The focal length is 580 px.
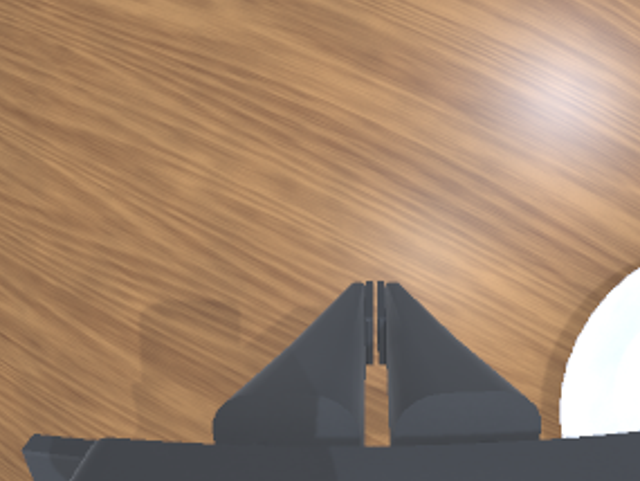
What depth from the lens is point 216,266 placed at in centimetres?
29.8

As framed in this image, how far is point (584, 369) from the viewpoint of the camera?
253mm

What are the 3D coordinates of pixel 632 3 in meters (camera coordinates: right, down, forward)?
(0.156, -0.124, 0.248)

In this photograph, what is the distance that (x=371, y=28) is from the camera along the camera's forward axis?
0.274 m

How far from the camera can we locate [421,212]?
0.277 meters

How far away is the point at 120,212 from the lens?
0.305 m

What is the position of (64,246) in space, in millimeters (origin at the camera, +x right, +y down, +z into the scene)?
(-148, 2, 314)

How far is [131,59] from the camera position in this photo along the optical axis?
0.297 metres

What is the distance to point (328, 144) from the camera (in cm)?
28.2

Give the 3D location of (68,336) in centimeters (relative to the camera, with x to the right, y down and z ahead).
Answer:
(-15.0, 5.5, 31.8)

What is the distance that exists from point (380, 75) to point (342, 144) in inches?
1.54

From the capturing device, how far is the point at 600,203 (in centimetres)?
26.1

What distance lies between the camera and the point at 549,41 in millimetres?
259
